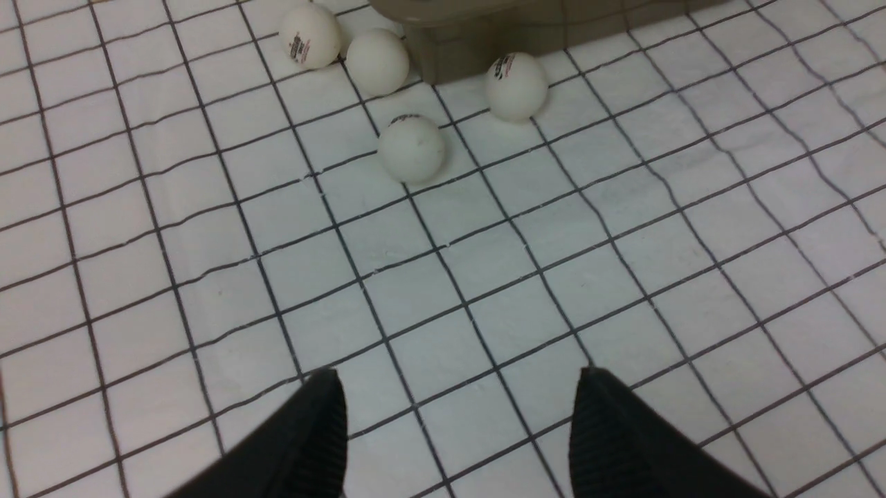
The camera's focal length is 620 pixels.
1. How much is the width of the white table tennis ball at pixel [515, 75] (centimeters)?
3.8
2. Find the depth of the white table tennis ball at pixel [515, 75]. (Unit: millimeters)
377
